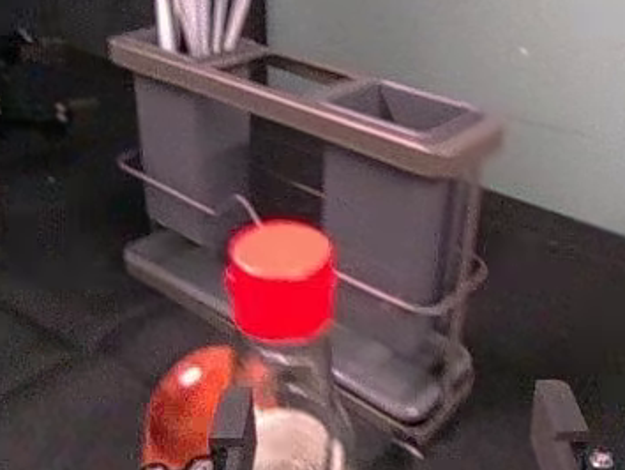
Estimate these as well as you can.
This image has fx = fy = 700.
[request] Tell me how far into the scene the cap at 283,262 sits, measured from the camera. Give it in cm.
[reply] 19.0 cm
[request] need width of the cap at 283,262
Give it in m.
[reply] 0.030 m
